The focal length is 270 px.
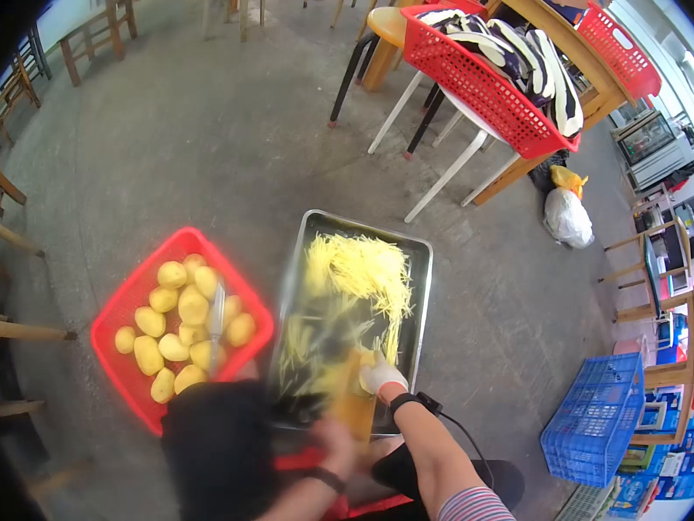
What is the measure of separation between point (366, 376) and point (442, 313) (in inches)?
13.25

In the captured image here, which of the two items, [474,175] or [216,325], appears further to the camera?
[474,175]

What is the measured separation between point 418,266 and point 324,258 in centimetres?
27.0

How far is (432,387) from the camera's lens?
689 millimetres

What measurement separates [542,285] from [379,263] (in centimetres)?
75.8

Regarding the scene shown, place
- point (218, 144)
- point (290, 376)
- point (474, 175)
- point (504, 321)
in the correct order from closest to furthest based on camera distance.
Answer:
point (290, 376) → point (218, 144) → point (504, 321) → point (474, 175)

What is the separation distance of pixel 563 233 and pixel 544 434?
3.013 feet

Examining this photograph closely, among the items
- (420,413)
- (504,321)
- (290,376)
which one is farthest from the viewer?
(504,321)

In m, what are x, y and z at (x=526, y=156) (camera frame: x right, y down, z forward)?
(0.343, -0.205, 0.401)

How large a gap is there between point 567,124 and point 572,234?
3.042 ft

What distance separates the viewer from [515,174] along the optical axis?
2.266 ft

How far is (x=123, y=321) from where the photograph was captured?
426 millimetres

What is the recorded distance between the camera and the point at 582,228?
88.2 cm

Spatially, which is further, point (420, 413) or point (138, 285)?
point (138, 285)

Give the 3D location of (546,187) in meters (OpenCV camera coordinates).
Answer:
(0.968, -0.366, 1.003)

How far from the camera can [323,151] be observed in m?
0.784

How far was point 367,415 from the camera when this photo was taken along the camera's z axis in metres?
0.476

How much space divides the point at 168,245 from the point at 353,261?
1.485ft

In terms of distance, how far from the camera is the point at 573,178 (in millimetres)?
865

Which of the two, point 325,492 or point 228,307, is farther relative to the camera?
point 228,307

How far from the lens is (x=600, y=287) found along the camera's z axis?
40.30 inches

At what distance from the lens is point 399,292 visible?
70.8 cm

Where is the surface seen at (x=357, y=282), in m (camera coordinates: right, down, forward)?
(0.026, 0.056, 0.677)
